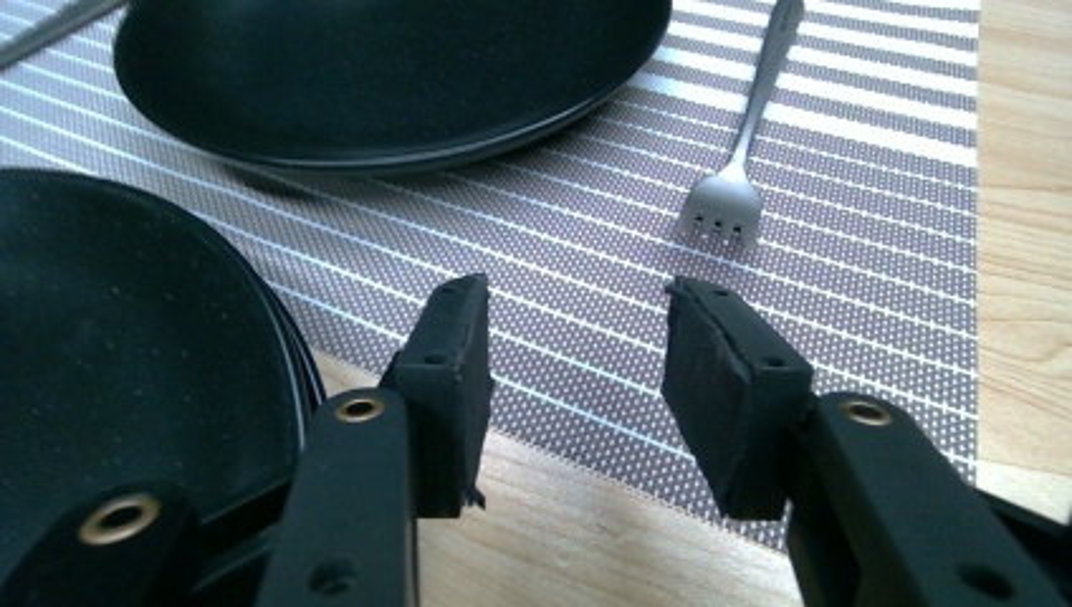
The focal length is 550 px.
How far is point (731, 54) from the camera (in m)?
0.233
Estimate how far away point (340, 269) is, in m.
0.169
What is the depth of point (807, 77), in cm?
22.1
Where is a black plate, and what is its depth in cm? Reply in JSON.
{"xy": [347, 84], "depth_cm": 21.2}
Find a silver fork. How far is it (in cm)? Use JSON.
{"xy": [724, 203], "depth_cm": 17.7}
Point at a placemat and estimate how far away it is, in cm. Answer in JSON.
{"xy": [552, 218], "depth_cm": 17.9}
